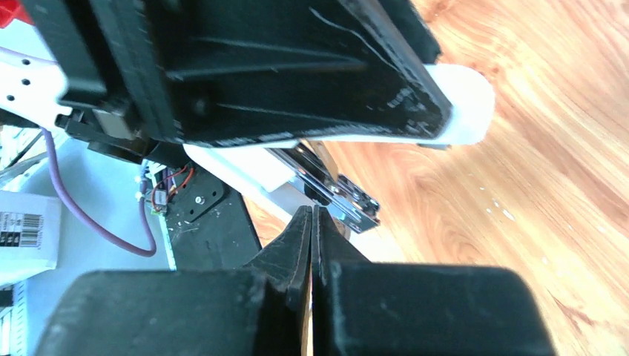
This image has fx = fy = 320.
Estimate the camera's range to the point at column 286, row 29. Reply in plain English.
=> Measured from the camera, the point at column 286, row 29 is 0.08 meters away.
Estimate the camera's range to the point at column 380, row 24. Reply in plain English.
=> Measured from the camera, the point at column 380, row 24 is 0.07 meters away.
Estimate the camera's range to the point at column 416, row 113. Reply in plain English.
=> Measured from the camera, the point at column 416, row 113 is 0.09 meters away.
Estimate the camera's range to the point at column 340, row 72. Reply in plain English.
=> Measured from the camera, the point at column 340, row 72 is 0.08 meters away.
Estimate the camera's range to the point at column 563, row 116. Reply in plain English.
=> Measured from the camera, the point at column 563, row 116 is 0.24 meters away.
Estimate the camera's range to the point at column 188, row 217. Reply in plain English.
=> Measured from the camera, the point at column 188, row 217 is 0.40 meters away.
